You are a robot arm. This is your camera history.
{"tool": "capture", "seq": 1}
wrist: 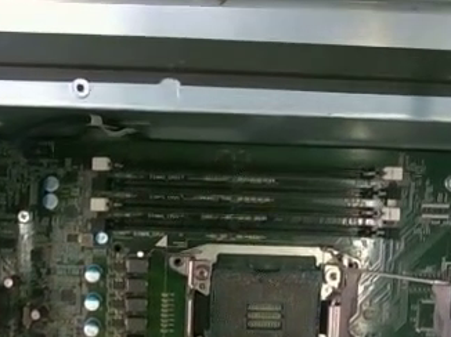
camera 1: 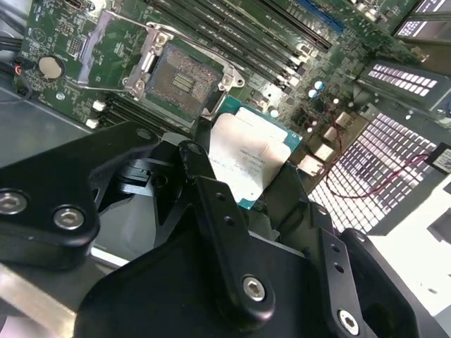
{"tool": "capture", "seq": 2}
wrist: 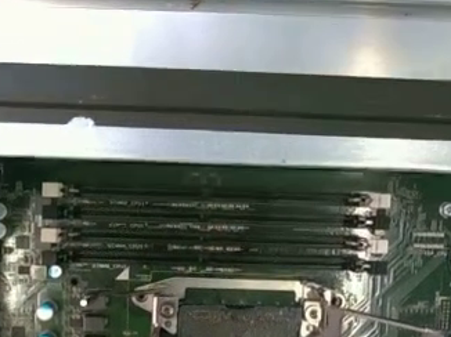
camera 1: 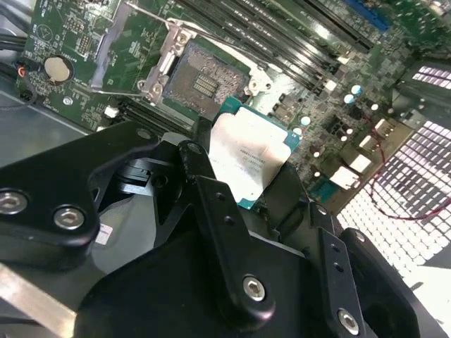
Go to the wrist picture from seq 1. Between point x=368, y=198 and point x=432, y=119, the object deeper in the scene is point x=368, y=198.
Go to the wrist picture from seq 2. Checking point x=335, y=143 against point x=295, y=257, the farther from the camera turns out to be point x=295, y=257.
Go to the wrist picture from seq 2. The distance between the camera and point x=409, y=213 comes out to 27.5cm.
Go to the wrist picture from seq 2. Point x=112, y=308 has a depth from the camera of 25.4cm.
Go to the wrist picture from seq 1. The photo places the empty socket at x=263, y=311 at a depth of 29.2cm.
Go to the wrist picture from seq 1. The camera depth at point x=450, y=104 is 15.3cm.
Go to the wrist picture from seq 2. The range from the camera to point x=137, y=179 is 25.9cm.
